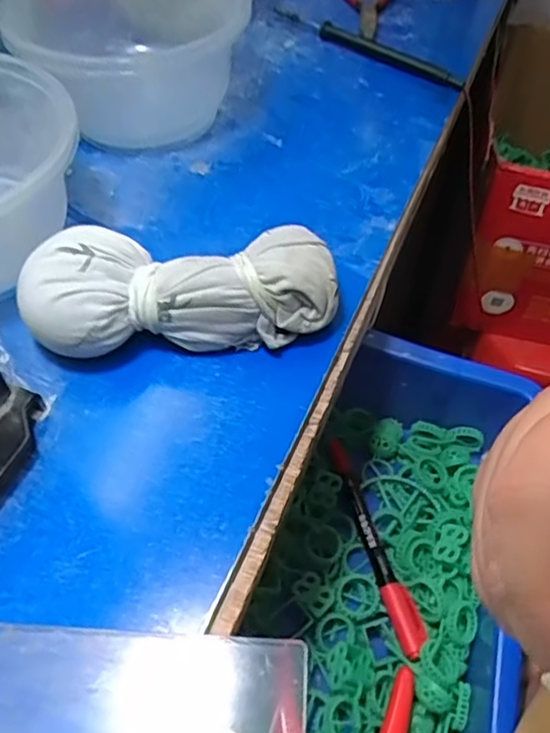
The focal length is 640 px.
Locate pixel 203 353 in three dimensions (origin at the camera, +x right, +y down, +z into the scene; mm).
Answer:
(-33, -6, 291)

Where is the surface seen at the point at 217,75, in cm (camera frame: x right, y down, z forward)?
(-3.5, -17.4, 39.6)

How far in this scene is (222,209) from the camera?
0.357 meters

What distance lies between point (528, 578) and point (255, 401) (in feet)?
0.564

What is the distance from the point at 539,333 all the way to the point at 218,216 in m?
0.433

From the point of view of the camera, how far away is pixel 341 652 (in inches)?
13.01

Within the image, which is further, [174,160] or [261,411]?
[174,160]

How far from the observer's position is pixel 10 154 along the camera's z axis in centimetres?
34.6

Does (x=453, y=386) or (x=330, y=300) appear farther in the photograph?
(x=453, y=386)

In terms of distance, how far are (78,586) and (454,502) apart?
24.6cm

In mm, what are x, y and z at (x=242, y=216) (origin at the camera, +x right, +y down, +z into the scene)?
(-18, -81, 354)

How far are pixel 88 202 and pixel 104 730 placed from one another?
10.60 inches

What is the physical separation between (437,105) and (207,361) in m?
0.252

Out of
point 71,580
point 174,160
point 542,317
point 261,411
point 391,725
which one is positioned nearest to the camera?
point 71,580

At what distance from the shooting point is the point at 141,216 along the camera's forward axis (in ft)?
1.163

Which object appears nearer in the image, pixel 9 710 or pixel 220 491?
pixel 9 710

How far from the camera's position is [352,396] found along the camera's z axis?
41.8 centimetres

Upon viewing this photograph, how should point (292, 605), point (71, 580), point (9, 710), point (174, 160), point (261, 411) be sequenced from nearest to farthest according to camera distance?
point (9, 710)
point (71, 580)
point (261, 411)
point (292, 605)
point (174, 160)

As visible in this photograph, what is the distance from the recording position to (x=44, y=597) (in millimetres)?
225

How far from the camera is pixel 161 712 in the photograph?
200 millimetres

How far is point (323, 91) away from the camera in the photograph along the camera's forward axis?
43.4 cm

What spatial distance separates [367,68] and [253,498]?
334 mm

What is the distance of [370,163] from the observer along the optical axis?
1.263 ft
